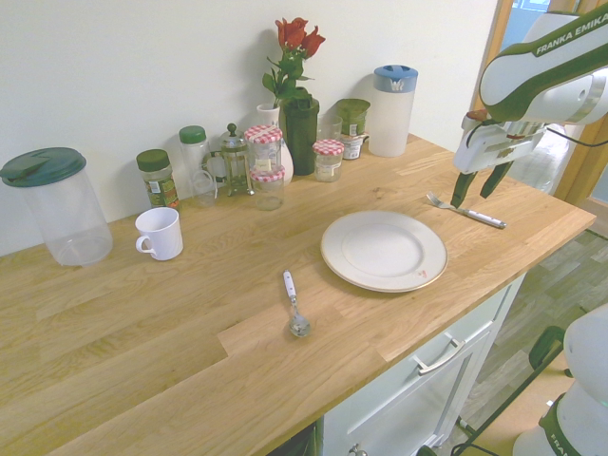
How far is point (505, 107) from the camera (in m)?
0.503
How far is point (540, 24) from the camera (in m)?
0.549
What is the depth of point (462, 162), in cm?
65.4
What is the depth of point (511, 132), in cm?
63.1
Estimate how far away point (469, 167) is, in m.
0.659
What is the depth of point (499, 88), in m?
0.502
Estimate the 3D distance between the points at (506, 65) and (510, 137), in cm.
18.9
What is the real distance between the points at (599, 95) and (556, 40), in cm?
12.5
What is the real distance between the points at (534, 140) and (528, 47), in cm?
29.1
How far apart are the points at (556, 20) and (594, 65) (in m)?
0.187
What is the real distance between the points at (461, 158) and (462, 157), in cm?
0.3
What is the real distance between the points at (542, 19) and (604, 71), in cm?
12.4
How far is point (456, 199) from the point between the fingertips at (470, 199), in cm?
5.1
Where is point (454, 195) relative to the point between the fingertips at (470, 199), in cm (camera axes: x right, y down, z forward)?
-4.6, -0.7, -3.0
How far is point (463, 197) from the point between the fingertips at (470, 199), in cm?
5.9
